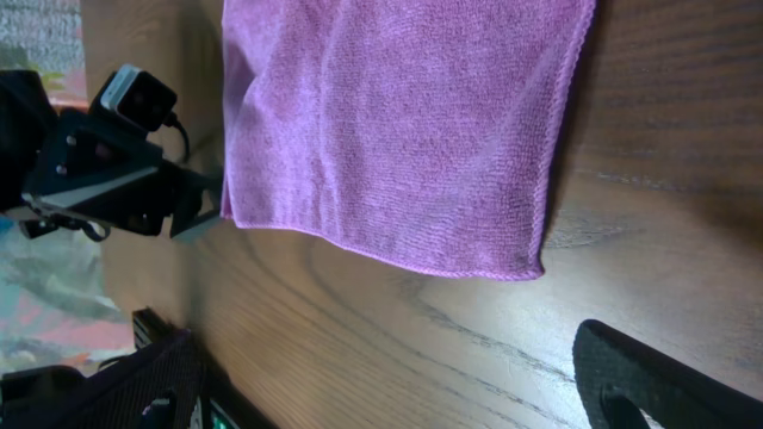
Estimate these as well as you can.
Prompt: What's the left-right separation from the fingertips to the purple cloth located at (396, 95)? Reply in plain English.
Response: Probably 0.9 centimeters to the right.

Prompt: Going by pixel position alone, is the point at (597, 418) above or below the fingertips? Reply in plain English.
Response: In the image, the point at (597, 418) is below the fingertips.

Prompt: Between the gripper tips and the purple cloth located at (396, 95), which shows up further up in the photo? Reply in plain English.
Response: The purple cloth located at (396, 95) is further up in the photo.

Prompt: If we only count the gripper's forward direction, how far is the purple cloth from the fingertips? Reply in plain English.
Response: About 13.1 centimeters, forward only.

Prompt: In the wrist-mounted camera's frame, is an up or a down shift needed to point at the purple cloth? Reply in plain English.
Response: Should be up.

